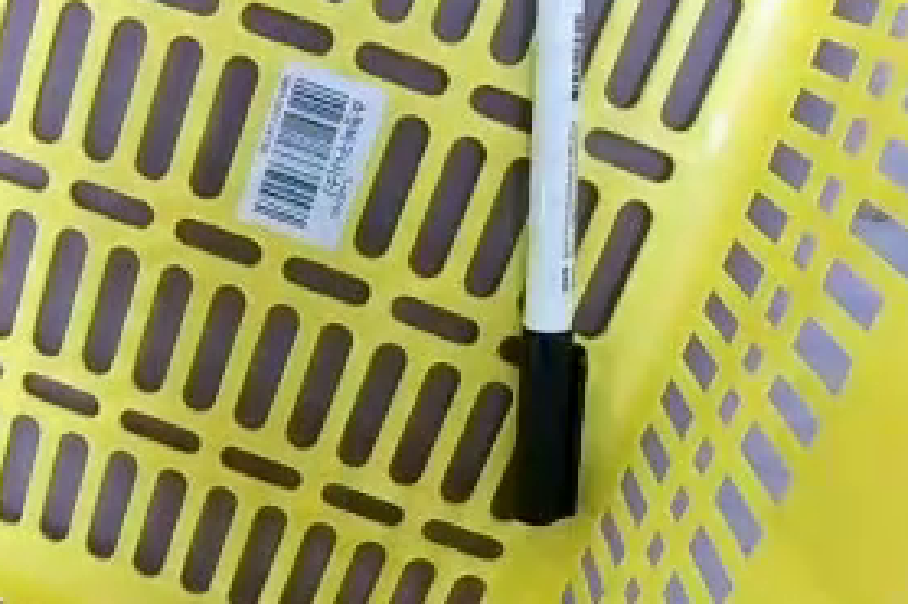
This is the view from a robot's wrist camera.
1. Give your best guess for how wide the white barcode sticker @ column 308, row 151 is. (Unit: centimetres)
2.4 centimetres
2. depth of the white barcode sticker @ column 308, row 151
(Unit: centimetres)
26.8 centimetres
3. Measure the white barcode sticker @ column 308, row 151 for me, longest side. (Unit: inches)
1.5 inches
